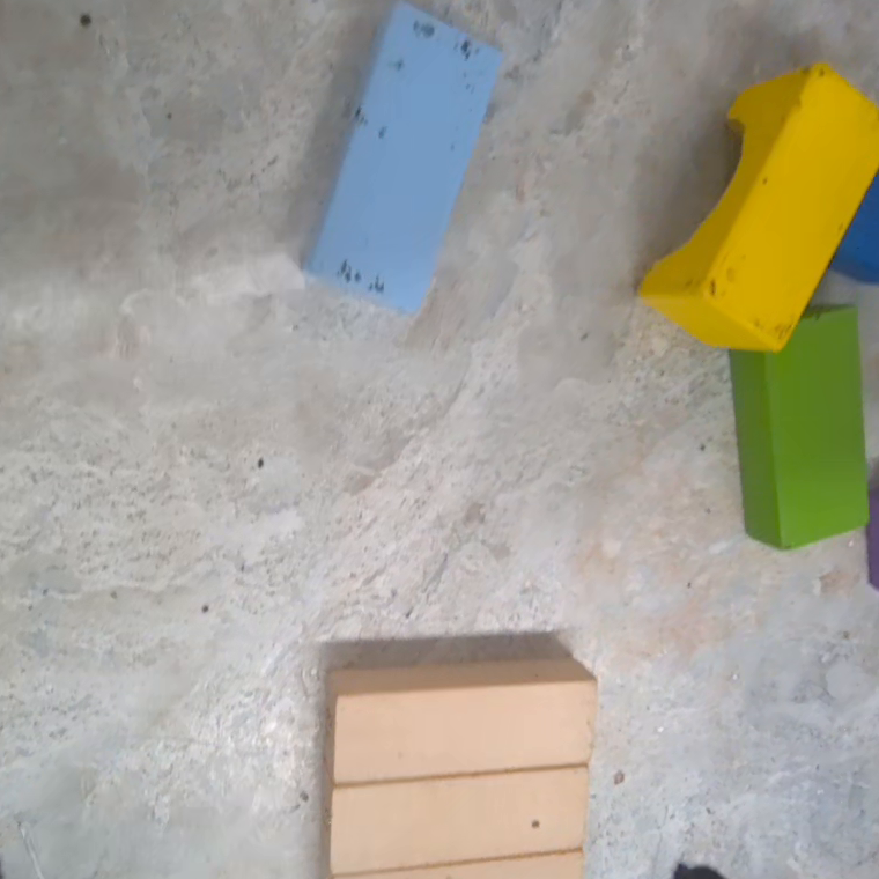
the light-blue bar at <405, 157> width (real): 3 centimetres.
